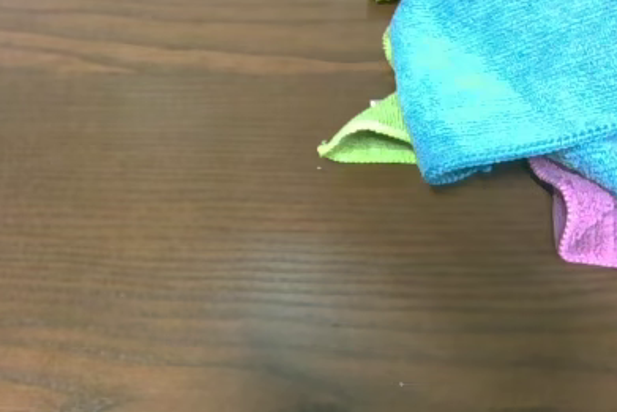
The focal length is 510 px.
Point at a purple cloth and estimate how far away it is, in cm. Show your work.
Location: (598, 221)
Edge pixels: (565, 258), (599, 187)
Span in the image = sqrt((599 - 565)^2 + (258 - 187)^2) = 79 px
True span ≈ 3.3 cm
Depth = focal length * true span / span in the image = 510 * 3.3 / 79 = 21.3 cm
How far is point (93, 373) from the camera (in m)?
0.192
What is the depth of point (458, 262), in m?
0.221
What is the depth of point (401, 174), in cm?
24.5
